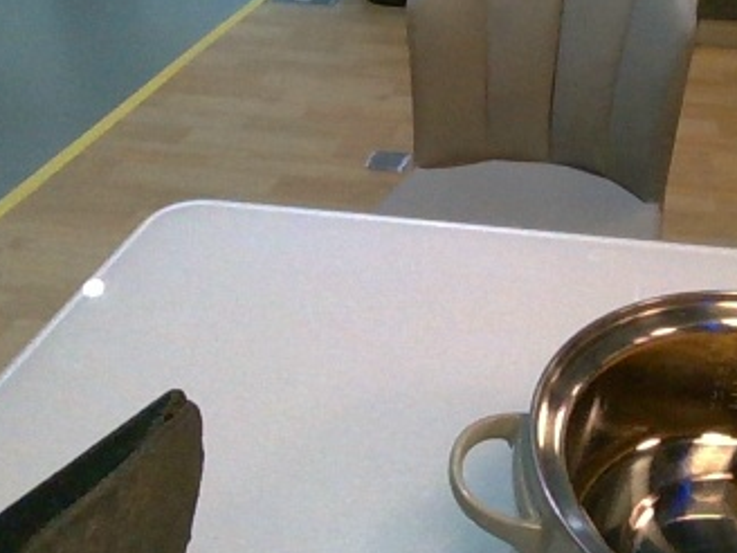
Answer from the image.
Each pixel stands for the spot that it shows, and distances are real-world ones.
1. how far the spot at [124, 390] from the spot at [522, 542]
389 mm
2. how far the spot at [358, 470] from the spot at [416, 277]
235 mm
3. how far the spot at [648, 448] from the spot at [421, 115]
1148 mm
4. How far is the spot at [162, 515] from me, looking through this camera?
93 mm
5. Distance from camera to the spot at [421, 115] minus distance to the spot at [522, 542]: what is it?
1198 mm
6. For the spot at [358, 470] and the spot at [648, 448], which is farther from the camera?
The spot at [358, 470]
7. Tell me the distance from the viewpoint to the spot at [416, 277].
786 mm
8. Depth of the spot at [124, 390] from the viewer?
686 mm
